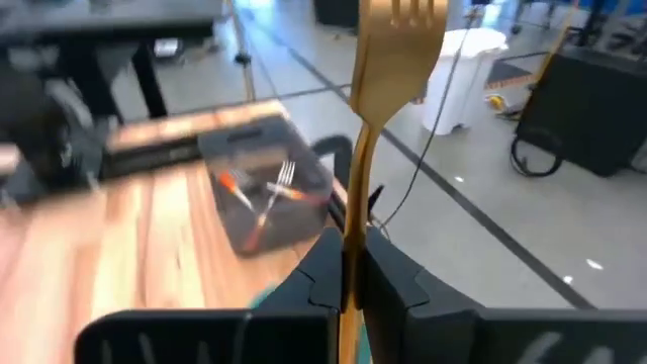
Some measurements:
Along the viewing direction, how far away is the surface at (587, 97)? 1.737 m
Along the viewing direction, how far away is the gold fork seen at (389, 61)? 0.076 m
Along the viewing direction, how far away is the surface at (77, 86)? 0.828 m
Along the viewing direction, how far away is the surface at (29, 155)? 0.462 m
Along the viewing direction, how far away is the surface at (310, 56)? 3.515 m
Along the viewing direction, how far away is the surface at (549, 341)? 0.036 m
